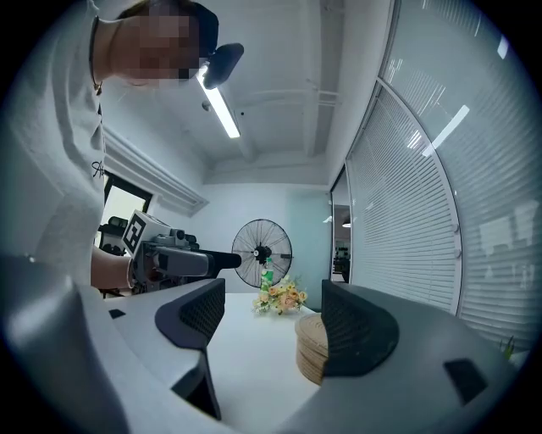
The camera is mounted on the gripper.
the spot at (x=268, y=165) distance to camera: 2.82 metres.
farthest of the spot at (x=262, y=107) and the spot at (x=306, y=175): The spot at (x=306, y=175).
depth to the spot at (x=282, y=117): 2.02 metres.
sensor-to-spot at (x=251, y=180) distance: 2.77 metres.
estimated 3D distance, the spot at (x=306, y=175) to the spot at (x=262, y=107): 1.57 metres.
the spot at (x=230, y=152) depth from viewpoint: 2.86 metres.
